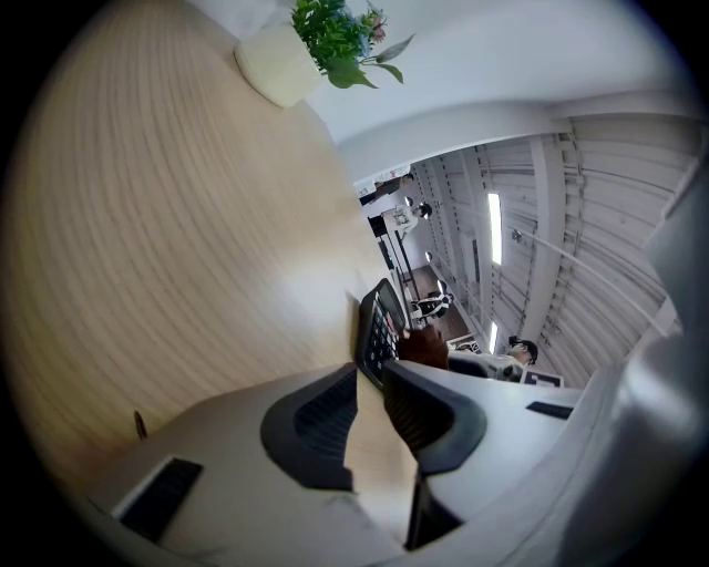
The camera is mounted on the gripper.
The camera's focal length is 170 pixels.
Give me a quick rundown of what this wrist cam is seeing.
It's a fisheye view over a light wood-grain tabletop, with a dark calculator near the gripper jaws and a plant in a pale pot toward the top. A few people are in the background of a large room with a white beamed ceiling and strip lights. The room looks tilted sideways in the frame.
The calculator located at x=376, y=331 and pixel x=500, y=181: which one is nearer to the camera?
calculator located at x=376, y=331
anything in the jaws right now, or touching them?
The jaws are open with nothing clamped between them, though a dark calculator is right at the tips and may be touching them.
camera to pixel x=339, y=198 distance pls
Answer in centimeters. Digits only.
33.9
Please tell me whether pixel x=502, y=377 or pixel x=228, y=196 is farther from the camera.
pixel x=502, y=377
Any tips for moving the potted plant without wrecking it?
Grip it by the pale pot and keep it upright, staying clear of the leaves and flowers.
